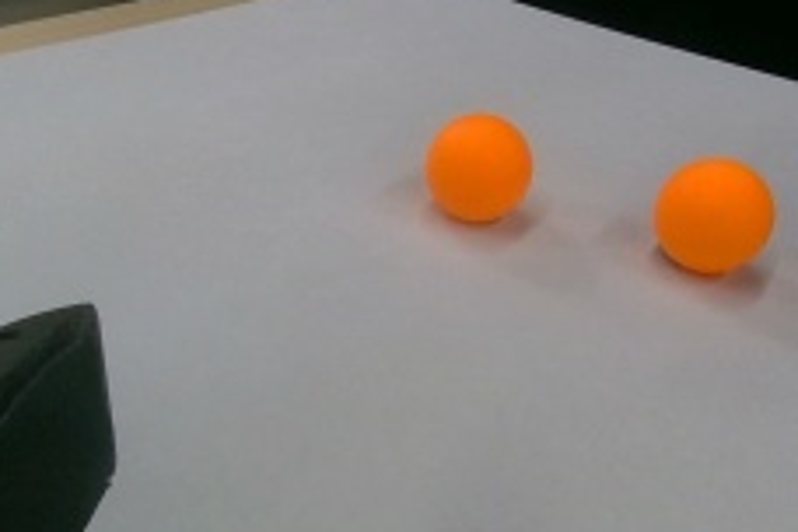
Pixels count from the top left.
1. open gripper how much for the orange ball located at <477, 169>?
3.9 cm.
2. So how far away from us is the orange ball located at <477, 169> in this picture?
27.1 cm.
